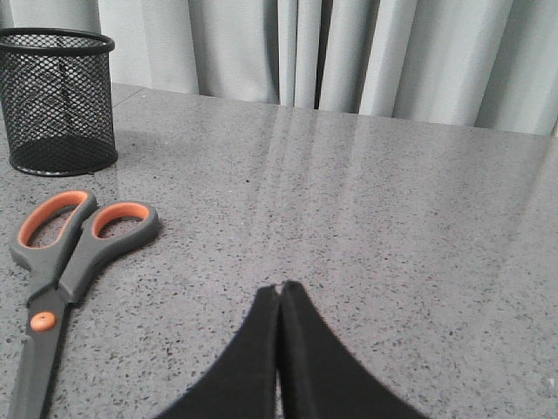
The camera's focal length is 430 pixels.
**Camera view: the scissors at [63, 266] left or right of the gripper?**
left

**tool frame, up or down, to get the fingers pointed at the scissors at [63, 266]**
down

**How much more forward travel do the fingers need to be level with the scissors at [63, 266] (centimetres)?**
10

